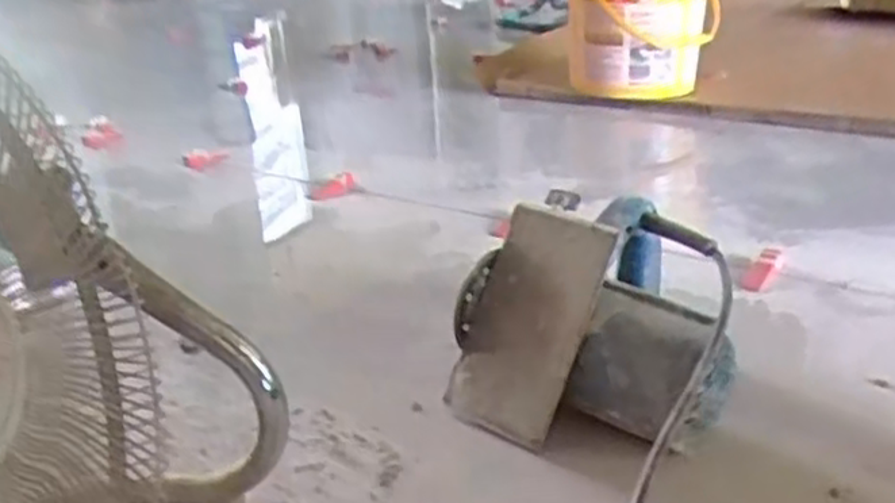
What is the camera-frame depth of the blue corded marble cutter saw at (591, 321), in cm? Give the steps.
Edges: (454, 323), (716, 323)
Real span across the view: about 20.1 cm
Apparent span = 716 - 454 = 262 px
Focal length: about 910 px
Depth = focal length * real span / apparent span = 910 * 20.1 / 262 = 69.8 cm
